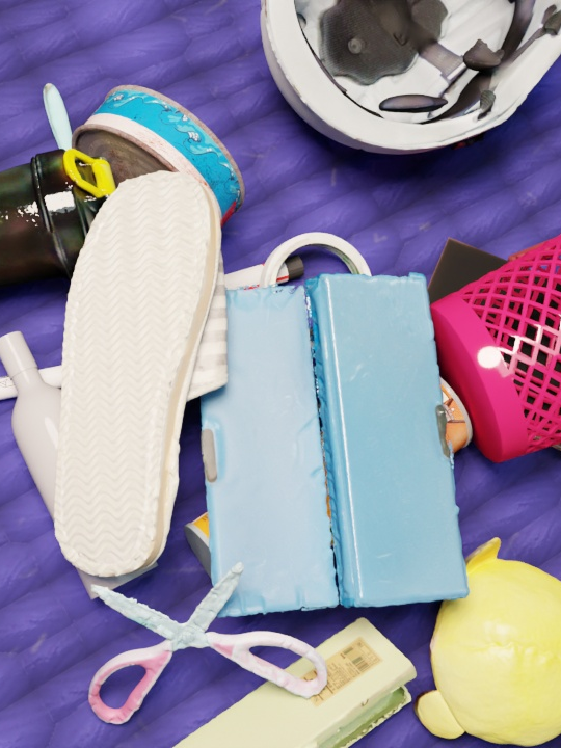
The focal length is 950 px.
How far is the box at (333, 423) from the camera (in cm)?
65.1
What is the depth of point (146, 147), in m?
0.70
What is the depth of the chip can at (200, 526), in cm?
70.6
